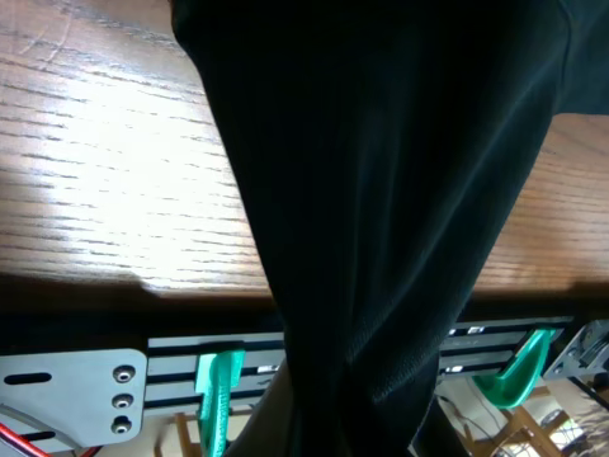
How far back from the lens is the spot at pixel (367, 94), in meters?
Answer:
0.163 m
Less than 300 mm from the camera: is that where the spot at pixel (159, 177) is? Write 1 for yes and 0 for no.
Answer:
1
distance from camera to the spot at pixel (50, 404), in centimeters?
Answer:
16.6 cm
